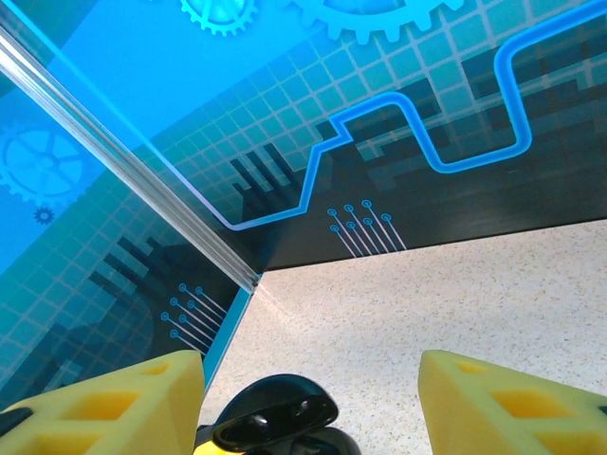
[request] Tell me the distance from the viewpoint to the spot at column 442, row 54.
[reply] 431 mm
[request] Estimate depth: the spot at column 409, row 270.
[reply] 655 mm
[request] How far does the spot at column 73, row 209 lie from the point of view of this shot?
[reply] 683 mm
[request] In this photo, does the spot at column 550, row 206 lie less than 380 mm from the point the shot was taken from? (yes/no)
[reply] No
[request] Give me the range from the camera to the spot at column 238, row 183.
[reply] 721 mm
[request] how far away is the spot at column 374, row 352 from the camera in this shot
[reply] 580 mm
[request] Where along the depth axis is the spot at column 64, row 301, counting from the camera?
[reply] 645 mm
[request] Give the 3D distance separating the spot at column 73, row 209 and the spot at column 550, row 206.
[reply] 796 mm
